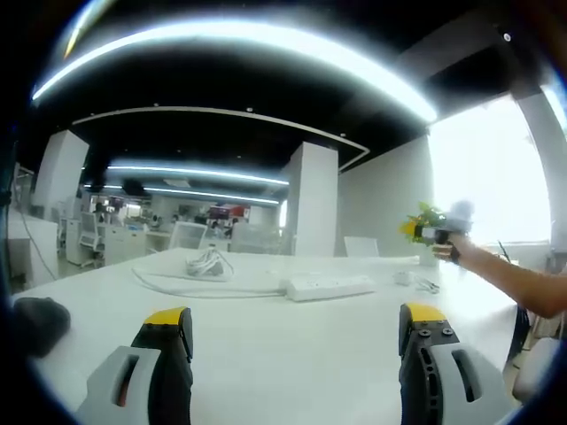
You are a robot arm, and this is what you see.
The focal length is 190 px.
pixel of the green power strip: Not in this picture
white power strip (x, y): x=330, y=286
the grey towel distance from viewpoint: Not in frame
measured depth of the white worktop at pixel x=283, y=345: 16 centimeters
